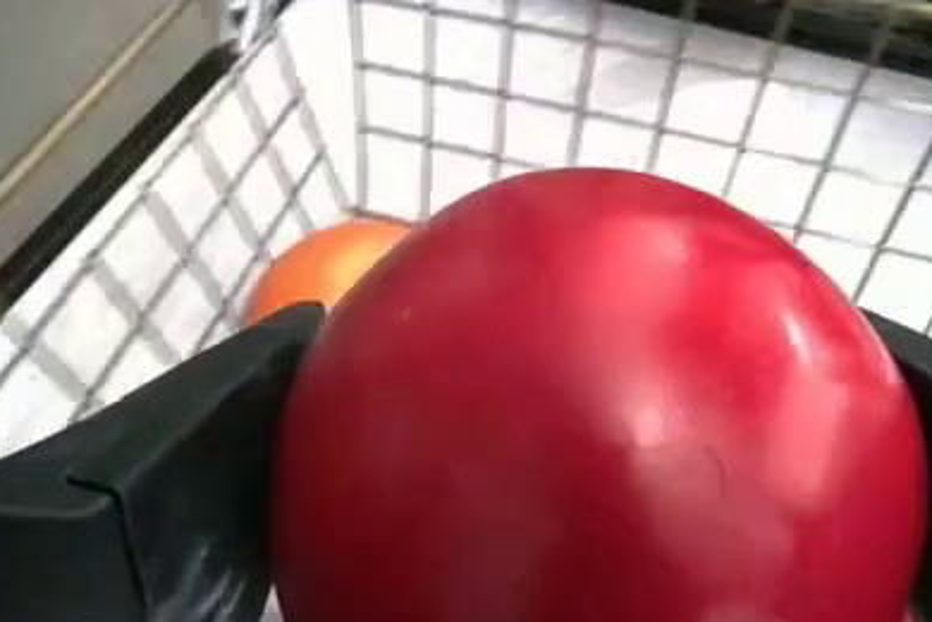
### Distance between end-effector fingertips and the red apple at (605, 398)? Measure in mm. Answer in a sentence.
The red apple at (605, 398) sits 45 millimetres from the gripper's fingertips.

